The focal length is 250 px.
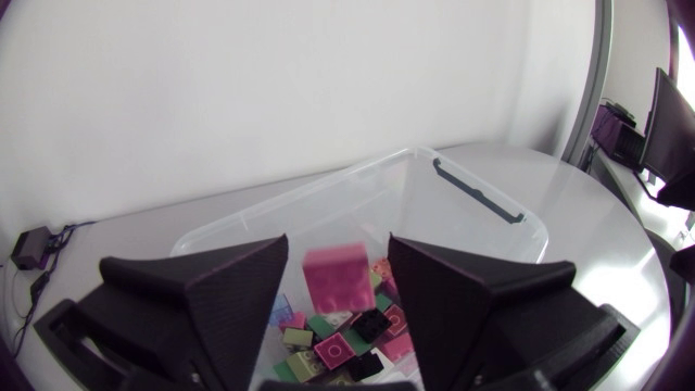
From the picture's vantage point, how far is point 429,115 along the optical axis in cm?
56.7

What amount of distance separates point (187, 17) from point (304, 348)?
0.499 m

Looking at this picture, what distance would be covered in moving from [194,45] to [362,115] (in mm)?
359

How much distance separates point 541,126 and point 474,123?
52.7cm

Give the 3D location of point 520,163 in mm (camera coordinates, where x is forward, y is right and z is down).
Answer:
(566, 527, -39)

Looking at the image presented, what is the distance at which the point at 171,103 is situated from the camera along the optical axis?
14.07 inches

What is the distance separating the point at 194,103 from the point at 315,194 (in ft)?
1.043

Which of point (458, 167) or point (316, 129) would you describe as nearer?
point (458, 167)

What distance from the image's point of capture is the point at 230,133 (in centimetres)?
43.5

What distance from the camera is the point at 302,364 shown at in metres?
0.194

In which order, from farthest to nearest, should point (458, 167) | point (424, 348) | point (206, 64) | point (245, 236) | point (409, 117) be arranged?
point (409, 117)
point (206, 64)
point (458, 167)
point (245, 236)
point (424, 348)

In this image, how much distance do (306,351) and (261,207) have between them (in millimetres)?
160

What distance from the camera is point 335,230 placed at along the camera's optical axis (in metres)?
0.255

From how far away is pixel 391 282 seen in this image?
290 millimetres

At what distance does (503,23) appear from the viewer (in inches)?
18.23

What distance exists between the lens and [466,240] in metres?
0.251

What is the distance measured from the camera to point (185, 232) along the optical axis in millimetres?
397

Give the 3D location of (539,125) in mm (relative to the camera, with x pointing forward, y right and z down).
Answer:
(783, 873, -224)

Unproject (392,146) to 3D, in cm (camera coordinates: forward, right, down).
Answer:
(58.4, 13.4, -7.5)

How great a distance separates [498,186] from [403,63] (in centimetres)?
35.4

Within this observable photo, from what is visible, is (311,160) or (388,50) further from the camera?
(311,160)

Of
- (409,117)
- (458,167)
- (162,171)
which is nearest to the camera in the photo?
(458,167)

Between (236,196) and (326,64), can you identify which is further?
(236,196)
